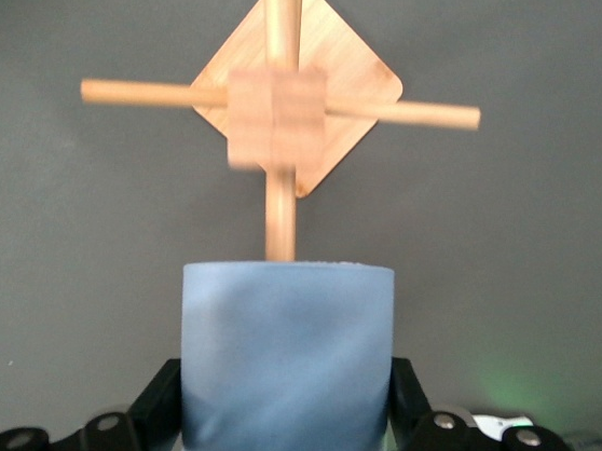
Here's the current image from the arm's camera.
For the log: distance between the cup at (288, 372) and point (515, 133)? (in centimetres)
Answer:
~43.2 centimetres
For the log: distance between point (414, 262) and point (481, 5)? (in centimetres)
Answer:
~27.7 centimetres
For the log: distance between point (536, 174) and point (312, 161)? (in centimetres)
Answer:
~44.0 centimetres
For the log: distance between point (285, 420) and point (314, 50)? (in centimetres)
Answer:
~37.1 centimetres
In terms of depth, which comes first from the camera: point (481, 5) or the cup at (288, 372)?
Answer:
Pretty sure it's the cup at (288, 372).
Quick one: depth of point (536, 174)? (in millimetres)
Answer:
Around 461 millimetres.
